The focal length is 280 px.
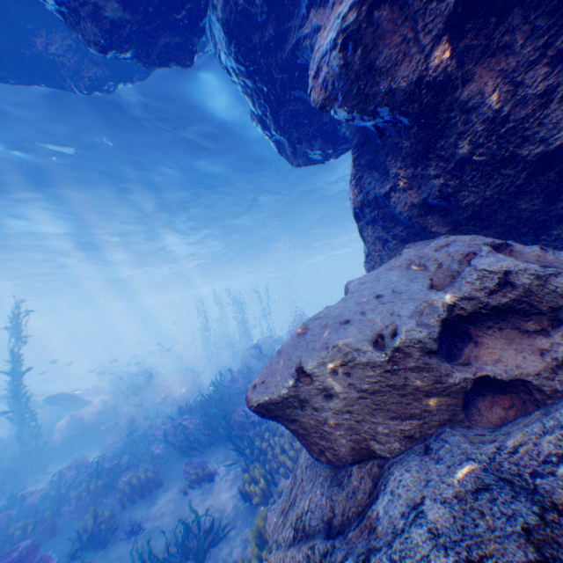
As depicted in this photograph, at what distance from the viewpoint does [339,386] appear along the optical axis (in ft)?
10.5

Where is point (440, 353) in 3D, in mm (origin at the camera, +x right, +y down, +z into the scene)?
(1994, 900, 3535)

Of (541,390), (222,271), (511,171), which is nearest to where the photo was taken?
(541,390)

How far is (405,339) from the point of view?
2.84 metres

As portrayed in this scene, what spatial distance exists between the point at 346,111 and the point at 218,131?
9784mm

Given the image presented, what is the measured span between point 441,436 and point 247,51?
5.91 meters

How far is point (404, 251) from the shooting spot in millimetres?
4043

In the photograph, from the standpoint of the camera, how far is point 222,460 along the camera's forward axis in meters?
8.80

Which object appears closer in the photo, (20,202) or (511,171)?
(511,171)

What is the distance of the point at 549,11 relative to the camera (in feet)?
7.70

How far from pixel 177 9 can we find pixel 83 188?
12576mm

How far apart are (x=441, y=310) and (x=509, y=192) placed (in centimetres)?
165

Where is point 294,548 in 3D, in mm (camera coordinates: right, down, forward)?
(123, 2573, 2713)

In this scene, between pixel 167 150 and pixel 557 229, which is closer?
pixel 557 229

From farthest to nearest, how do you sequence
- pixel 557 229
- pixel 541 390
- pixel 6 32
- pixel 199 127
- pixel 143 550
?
pixel 199 127
pixel 143 550
pixel 6 32
pixel 557 229
pixel 541 390

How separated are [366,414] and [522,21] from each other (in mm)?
3917

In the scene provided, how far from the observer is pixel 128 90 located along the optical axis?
891cm

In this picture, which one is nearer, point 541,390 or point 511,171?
point 541,390

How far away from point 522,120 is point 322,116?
3.47 m

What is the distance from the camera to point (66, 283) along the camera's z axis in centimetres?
3231

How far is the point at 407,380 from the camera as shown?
2861 millimetres

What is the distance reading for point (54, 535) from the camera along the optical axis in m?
7.93

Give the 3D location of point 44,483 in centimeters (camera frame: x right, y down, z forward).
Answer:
(-1017, 866, 1208)
